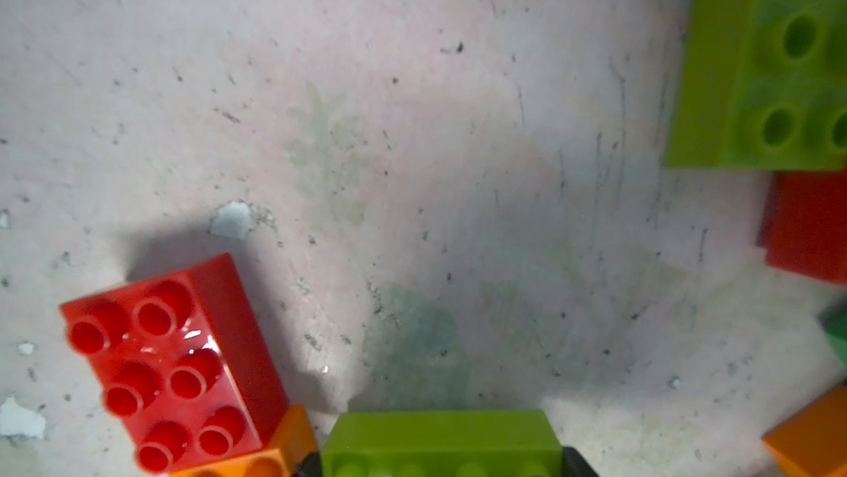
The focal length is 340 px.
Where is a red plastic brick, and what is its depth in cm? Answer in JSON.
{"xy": [168, 340], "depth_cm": 8.2}
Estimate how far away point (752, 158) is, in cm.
8.0
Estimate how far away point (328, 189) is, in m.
0.095
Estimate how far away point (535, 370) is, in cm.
11.1
